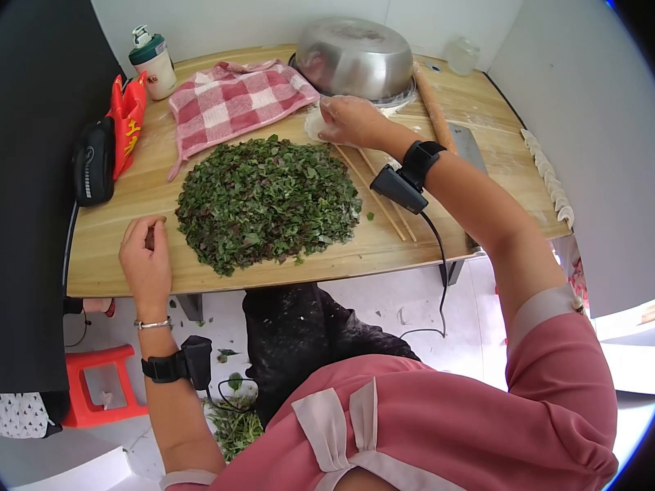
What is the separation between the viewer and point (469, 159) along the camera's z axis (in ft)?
1.363

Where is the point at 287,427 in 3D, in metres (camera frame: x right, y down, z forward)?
(-0.040, 0.206, 0.229)

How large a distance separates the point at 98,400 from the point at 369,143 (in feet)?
4.991

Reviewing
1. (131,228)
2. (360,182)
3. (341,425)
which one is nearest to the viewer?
(341,425)

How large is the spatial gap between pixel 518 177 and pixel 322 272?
487 mm

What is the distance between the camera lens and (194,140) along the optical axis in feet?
1.198

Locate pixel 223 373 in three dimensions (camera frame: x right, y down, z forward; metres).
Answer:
(-0.414, 0.525, 0.872)

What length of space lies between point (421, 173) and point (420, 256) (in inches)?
4.85

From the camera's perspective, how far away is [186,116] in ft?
1.229

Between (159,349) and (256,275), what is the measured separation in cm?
16.4

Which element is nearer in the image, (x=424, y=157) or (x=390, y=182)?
(x=424, y=157)

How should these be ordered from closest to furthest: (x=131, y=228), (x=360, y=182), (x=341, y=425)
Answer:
(x=341, y=425), (x=131, y=228), (x=360, y=182)

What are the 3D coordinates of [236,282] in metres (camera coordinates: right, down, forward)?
(-0.118, 0.048, 0.311)

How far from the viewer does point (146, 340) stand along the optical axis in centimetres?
23.7

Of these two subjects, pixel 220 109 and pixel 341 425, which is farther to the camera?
pixel 220 109

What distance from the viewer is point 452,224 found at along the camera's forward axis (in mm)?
365

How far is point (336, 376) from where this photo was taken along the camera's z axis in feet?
1.187

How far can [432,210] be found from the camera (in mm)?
366

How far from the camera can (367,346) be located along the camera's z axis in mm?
461

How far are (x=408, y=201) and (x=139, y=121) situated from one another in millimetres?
435

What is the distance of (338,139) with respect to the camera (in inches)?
13.85

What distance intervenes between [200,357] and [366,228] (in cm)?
28.7

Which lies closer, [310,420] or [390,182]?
[310,420]
